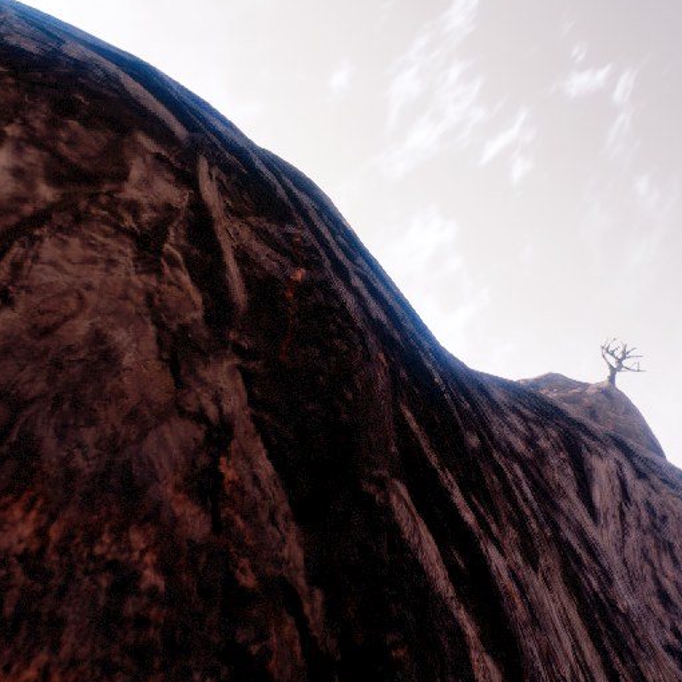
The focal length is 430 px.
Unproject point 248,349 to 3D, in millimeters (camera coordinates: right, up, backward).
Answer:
(-196, -16, -926)

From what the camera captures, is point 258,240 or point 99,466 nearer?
point 99,466

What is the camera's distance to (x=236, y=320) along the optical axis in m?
0.93

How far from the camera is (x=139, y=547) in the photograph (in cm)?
58

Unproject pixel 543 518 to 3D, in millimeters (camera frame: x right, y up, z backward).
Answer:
(1510, -1309, -3145)

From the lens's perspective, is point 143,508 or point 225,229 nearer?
point 143,508

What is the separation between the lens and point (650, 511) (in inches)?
396

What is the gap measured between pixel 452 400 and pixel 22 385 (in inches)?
78.0

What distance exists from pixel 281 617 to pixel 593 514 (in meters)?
8.19

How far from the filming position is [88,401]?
24.6 inches

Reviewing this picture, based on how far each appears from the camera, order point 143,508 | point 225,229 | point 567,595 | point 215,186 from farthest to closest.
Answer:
point 567,595
point 215,186
point 225,229
point 143,508

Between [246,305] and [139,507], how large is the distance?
0.50 meters

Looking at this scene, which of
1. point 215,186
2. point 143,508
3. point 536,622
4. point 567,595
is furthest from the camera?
point 567,595

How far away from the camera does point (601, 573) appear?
4.30m

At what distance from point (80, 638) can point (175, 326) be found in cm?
47

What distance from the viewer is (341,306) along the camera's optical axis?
1.38 meters

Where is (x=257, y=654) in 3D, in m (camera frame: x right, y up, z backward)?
(-0.11, -0.44, -0.62)

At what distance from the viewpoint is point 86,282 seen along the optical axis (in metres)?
0.71

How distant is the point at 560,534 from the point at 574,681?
2240 millimetres

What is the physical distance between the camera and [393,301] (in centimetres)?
239

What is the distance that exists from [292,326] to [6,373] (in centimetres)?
61

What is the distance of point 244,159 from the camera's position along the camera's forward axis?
1490 mm

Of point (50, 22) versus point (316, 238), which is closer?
point (50, 22)
